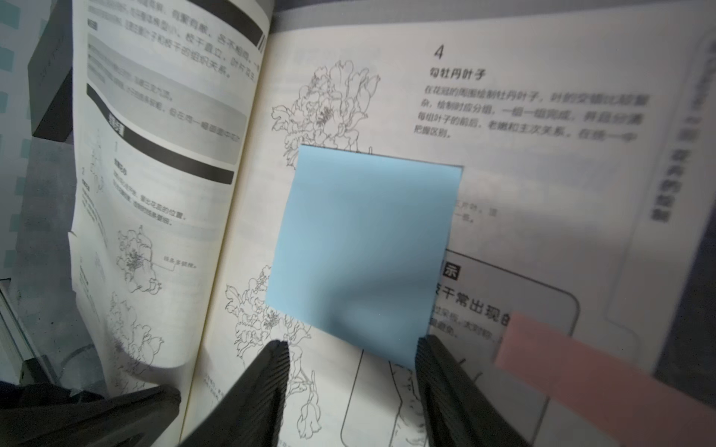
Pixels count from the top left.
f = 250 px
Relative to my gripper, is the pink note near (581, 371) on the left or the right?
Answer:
right
